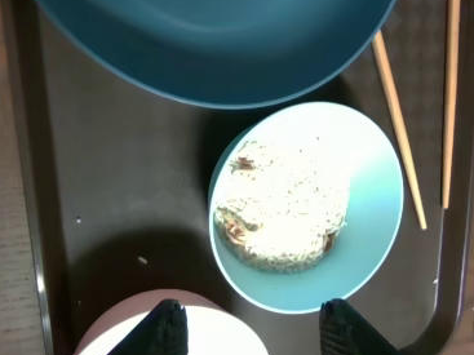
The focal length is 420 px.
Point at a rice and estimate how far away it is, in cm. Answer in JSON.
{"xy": [286, 190], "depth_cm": 26.2}
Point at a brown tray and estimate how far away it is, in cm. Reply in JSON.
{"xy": [122, 147], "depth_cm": 23.5}
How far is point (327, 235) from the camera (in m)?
0.275
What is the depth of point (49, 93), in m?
0.217
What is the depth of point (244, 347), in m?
0.236
